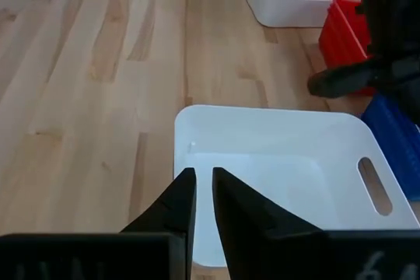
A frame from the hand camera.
### teleop check: sideways distance from claw to the mid-table white basket at (x=281, y=179)?
Right by 10.0 centimetres.

### How far away does the mid-table white basket at (x=281, y=179) sit from the point where this was shot?
29.2 centimetres.

